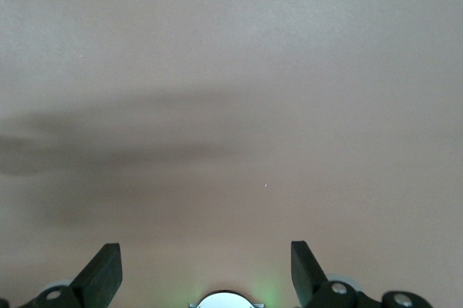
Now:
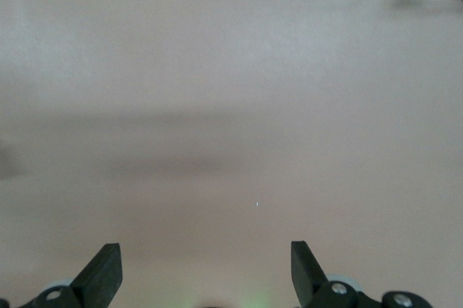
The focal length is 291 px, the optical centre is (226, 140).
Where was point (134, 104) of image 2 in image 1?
[131, 86]
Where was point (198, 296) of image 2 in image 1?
[209, 280]
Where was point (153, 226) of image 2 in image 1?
[159, 213]
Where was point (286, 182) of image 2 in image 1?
[296, 162]
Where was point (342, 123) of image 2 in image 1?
[354, 97]
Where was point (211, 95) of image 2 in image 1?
[212, 72]
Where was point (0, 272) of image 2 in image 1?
[7, 264]
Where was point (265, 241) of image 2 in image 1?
[275, 223]
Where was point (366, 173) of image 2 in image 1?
[379, 149]
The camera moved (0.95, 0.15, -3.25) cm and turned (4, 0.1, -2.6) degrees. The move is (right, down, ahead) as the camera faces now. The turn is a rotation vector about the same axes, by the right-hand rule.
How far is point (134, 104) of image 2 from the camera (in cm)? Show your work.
Same point in image 1: (131, 86)
Lens distortion: small
With the camera's turn undone = (131, 86) rotated by (-4, -0.1, 2.6) degrees = (134, 103)
Shift in y = 103 - 104 = -1 px, too small to triangulate
Estimated depth ≈ 59.7 cm
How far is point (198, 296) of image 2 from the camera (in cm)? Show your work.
Same point in image 1: (209, 280)
Lens distortion: small
With the camera's turn undone = (209, 280) rotated by (-4, -0.1, 2.6) degrees = (201, 305)
Shift in y = 305 - 296 = 9 px, too small to triangulate
Estimated depth ≈ 69.7 cm
